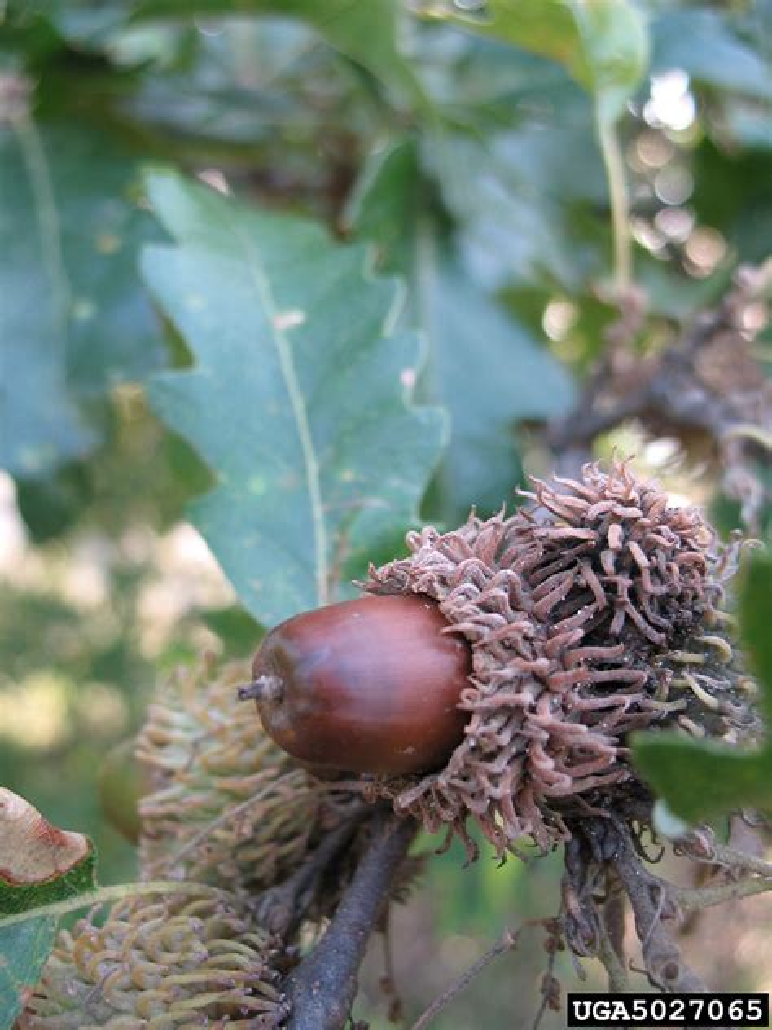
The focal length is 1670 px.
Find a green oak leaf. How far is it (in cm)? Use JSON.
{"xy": [289, 395], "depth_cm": 22.5}
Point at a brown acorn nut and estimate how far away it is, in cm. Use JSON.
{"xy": [364, 686], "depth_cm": 15.8}
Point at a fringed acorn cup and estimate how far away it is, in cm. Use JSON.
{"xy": [572, 652], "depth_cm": 15.9}
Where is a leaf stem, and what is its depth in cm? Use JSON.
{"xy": [616, 204], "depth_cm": 26.2}
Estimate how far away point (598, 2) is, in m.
0.24
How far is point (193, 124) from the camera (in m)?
0.31
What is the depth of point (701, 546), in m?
0.17
